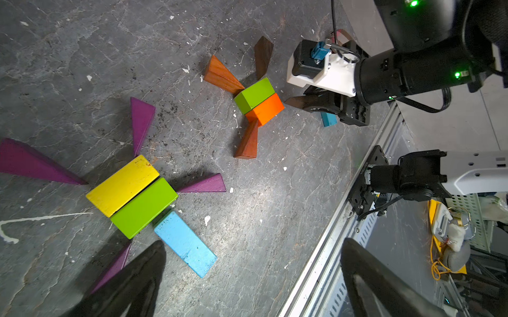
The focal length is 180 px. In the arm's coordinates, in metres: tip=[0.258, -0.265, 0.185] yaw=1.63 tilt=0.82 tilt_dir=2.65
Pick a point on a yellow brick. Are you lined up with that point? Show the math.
Yellow brick: pixel (122, 185)
Spot straight below the gripper: (192, 215)
Offset right in the picture ≈ -0.077 m
Offset up in the picture ≈ 0.037 m
Picture right, in the arm's axes = (cos(yaw), sin(yaw)) = (cos(1.63), sin(1.63)) = (-0.059, 0.998)
Picture up, in the arm's axes = (-sin(yaw), cos(yaw)) = (-0.998, -0.059)
Move = offset right × picture right + offset up × picture up = -0.077 × (-0.059, 0.998) + 0.037 × (-0.998, -0.059) = (-0.032, -0.079) m
New position = tip + move = (0.258, -0.265) + (-0.032, -0.079) = (0.226, -0.344) m
Length of the move = √((-0.032)² + (-0.079)²) = 0.085 m
Lined up (within 0.02 m)? 0.085 ≥ 0.02, so no
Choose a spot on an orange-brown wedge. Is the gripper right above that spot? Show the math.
Orange-brown wedge: pixel (222, 74)
Spot straight below the gripper: (192, 215)
Offset right in the picture ≈ 0.024 m
Offset up in the picture ≈ 0.185 m
Picture right, in the arm's axes = (cos(yaw), sin(yaw)) = (cos(1.63), sin(1.63)) = (-0.059, 0.998)
Picture up, in the arm's axes = (-sin(yaw), cos(yaw)) = (-0.998, -0.059)
Move = offset right × picture right + offset up × picture up = 0.024 × (-0.059, 0.998) + 0.185 × (-0.998, -0.059) = (-0.186, 0.013) m
New position = tip + move = (0.258, -0.265) + (-0.186, 0.013) = (0.072, -0.252) m
Length of the move = √((-0.186)² + 0.013²) = 0.186 m
Lined up (within 0.02 m)? 0.186 ≥ 0.02, so no
